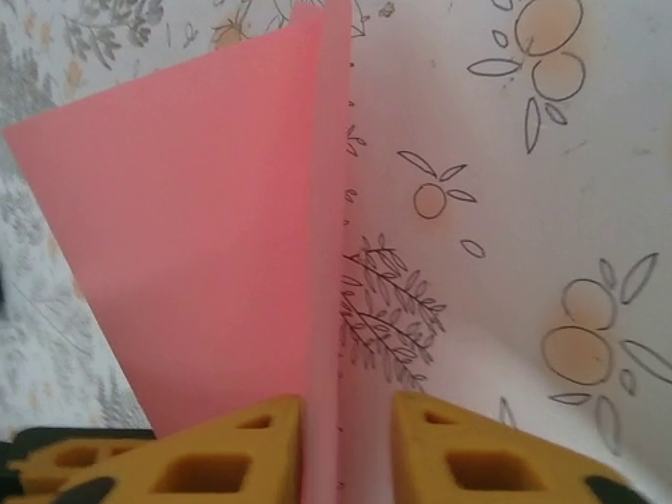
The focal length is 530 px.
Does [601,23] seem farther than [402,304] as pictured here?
No

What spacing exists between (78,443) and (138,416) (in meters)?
0.106

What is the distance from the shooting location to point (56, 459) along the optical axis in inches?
5.41

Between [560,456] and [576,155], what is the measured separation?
0.170 feet

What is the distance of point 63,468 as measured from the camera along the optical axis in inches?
5.26

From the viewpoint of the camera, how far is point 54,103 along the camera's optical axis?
11.21 inches

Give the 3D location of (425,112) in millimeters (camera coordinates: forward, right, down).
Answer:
(114, 20, -31)

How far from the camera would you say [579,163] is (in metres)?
0.092

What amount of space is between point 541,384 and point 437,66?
0.069 m

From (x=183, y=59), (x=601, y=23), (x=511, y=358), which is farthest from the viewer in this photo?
(x=183, y=59)

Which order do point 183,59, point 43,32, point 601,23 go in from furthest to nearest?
1. point 43,32
2. point 183,59
3. point 601,23

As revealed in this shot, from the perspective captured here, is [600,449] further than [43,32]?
No

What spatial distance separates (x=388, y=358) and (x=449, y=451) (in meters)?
0.059

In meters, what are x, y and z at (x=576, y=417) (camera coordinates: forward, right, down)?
(0.099, 0.045, 0.031)

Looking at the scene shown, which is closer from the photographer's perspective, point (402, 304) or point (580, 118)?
point (580, 118)

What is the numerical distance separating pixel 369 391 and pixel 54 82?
9.88 inches

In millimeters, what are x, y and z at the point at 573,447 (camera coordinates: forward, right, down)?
(100, 45, 37)

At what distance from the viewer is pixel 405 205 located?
4.78 inches

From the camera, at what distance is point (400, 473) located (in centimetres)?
8.3

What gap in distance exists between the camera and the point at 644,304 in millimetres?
88

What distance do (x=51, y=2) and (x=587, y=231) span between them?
295 millimetres

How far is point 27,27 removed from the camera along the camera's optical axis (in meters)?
0.305

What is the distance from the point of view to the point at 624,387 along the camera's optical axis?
0.301 ft
